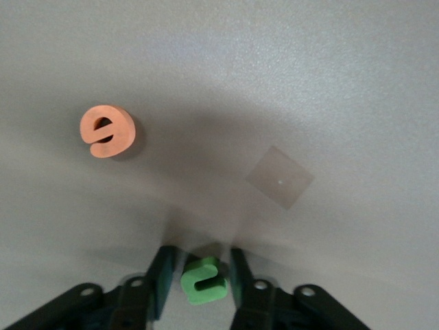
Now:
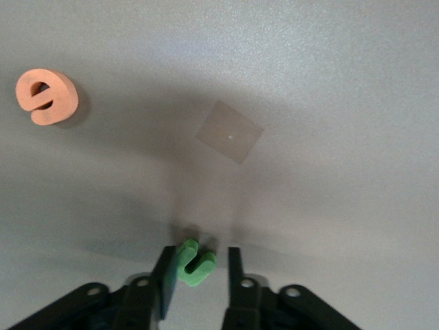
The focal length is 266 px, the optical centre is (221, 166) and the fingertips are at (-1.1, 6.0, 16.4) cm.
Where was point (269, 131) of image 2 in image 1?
[320, 179]
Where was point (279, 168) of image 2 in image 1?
[326, 216]
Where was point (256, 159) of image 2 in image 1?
[304, 205]
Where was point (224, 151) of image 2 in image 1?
[272, 195]
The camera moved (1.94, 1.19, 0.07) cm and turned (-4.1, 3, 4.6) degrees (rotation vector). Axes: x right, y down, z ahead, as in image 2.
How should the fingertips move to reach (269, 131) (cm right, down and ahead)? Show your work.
Same point in image 1: (320, 179)
Lens distortion: small
With the camera's turn undone = (320, 179) rotated by (4.1, -3, -4.6) degrees = (304, 153)
Disparity in x = 304 - 269 = 35 px
Pixels from centre = 304 - 221 = 83 px
Depth = (focal length × move right - pixels from centre × move ahead) / disparity = (266 × 1.94 - 83 × 0.07) / 35 = (516.04 - 5.81) / 35 = 510.23 / 35 = 14.6 cm
Right of the camera = (x - centre x) × depth / focal length = (269 - 221) × 14.6 / 266 = 2.6 cm
Down from the camera = (y - centre y) × depth / focal length = (131 - 166) × 14.6 / 266 = -1.9 cm
Offset = (right, down, depth) - fingertips = (2.6, -1.9, 14.6) - (-1.1, 6.0, 16.4) = (3.7, -7.9, -1.8) cm
Between the fingers? no
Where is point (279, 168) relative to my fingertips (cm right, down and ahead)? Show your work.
Same point in image 1: (326, 216)
Lens distortion: small
With the camera's turn undone = (326, 216) rotated by (4.1, -3, -4.6) degrees = (312, 188)
Disparity in x = 312 - 279 = 33 px
Pixels from centre = 312 - 221 = 91 px
Depth = (focal length × move right - pixels from centre × move ahead) / disparity = (266 × 1.94 - 91 × 0.07) / 33 = (516.04 - 6.37) / 33 = 509.67 / 33 = 15.4 cm
Right of the camera = (x - centre x) × depth / focal length = (279 - 221) × 15.4 / 266 = 3.4 cm
Down from the camera = (y - centre y) × depth / focal length = (168 - 166) × 15.4 / 266 = 0.1 cm
Offset = (right, down, depth) - fingertips = (3.4, 0.1, 15.4) - (-1.1, 6.0, 16.4) = (4.5, -5.9, -1.0) cm
Between the fingers? no
